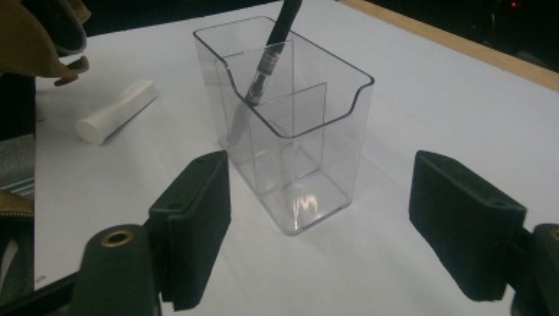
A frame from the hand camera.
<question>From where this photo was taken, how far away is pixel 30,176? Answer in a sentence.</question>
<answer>From the viewpoint of this photo, pixel 30,176 is 47.0 in away.</answer>
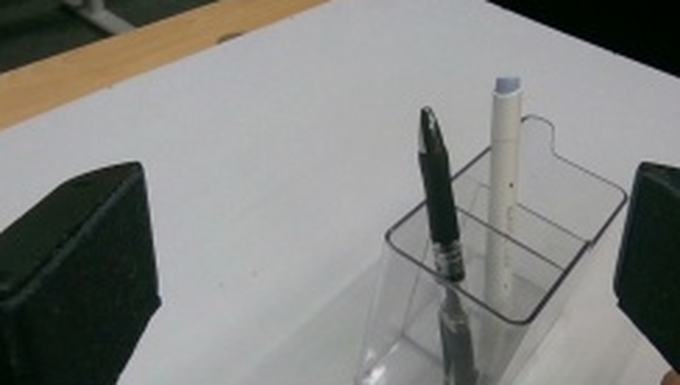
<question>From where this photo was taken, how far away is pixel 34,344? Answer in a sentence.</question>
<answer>From the viewpoint of this photo, pixel 34,344 is 2.7 in away.</answer>
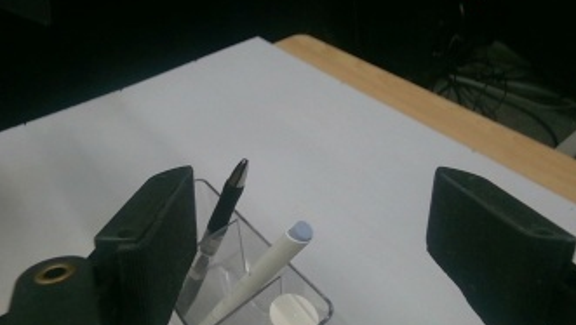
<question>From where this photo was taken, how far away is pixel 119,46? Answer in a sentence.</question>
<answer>From the viewpoint of this photo, pixel 119,46 is 28.2 in away.</answer>
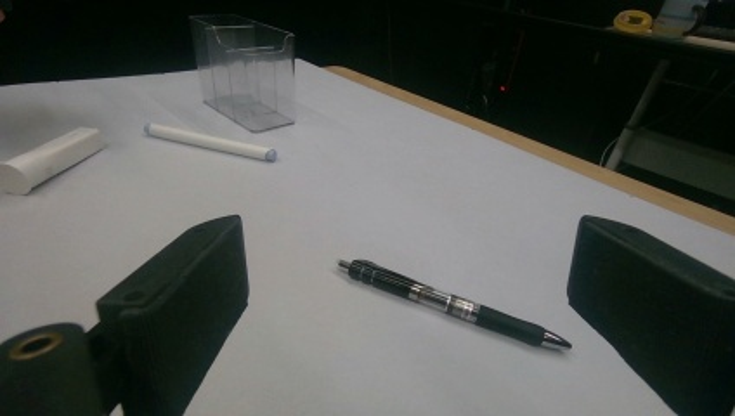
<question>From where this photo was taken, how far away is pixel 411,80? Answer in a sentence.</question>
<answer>From the viewpoint of this photo, pixel 411,80 is 71.2 in away.</answer>
